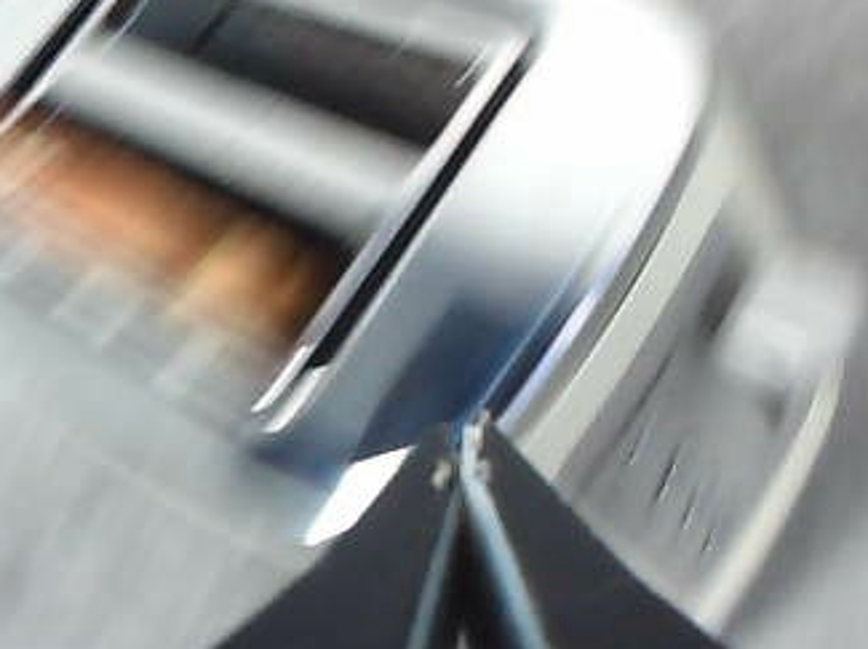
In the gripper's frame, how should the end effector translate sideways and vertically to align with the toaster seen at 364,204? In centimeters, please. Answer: left: 2.3 and down: 2.2
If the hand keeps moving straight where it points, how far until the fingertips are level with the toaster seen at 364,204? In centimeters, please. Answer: 15.3
